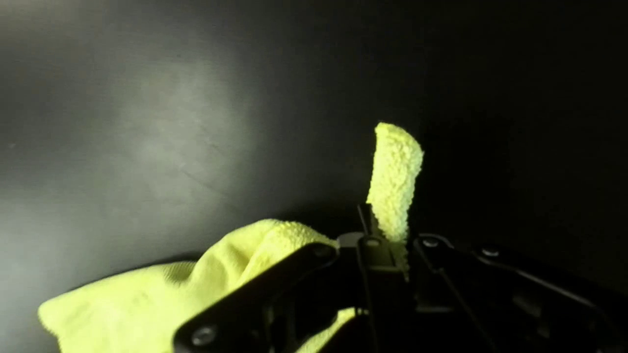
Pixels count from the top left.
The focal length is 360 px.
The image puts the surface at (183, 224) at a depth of 10.2 inches.
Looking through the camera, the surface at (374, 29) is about 7.8 inches away.
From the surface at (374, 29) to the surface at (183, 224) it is 7.2 inches.
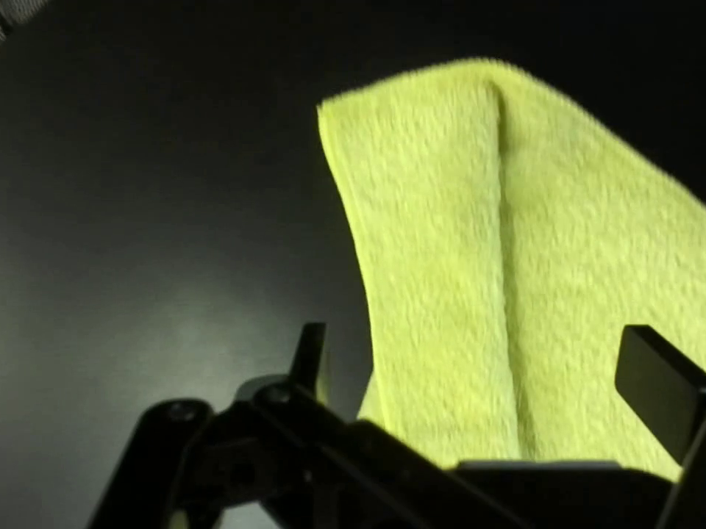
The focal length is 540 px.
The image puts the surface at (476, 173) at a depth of 8.7 inches.
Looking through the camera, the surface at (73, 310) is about 11.2 inches away.
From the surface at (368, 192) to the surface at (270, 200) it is 1.9 inches.
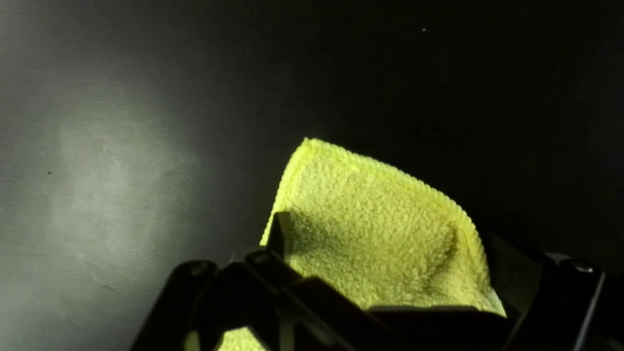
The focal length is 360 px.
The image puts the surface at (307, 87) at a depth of 6.1 inches.
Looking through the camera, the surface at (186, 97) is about 6.3 inches away.
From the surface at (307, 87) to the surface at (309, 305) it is 3.8 inches.
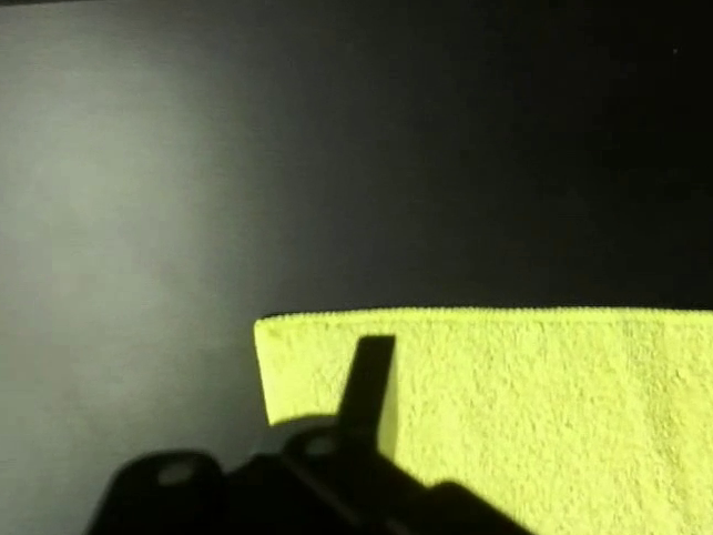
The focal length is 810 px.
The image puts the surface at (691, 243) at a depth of 12.5 inches.
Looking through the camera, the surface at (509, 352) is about 13.5 inches away.
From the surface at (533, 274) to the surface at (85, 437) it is 9.2 inches.
